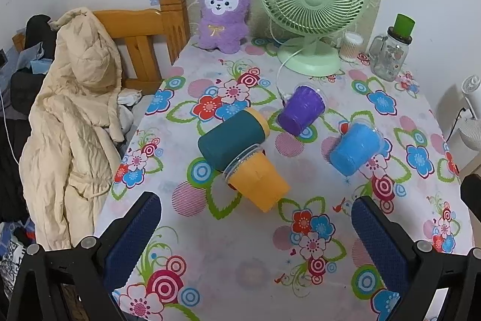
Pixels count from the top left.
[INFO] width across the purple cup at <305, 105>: 5.9 cm
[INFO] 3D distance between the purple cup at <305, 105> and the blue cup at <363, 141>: 11.9 cm
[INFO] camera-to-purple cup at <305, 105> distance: 39.6 cm
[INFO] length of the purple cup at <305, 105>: 9.6 cm
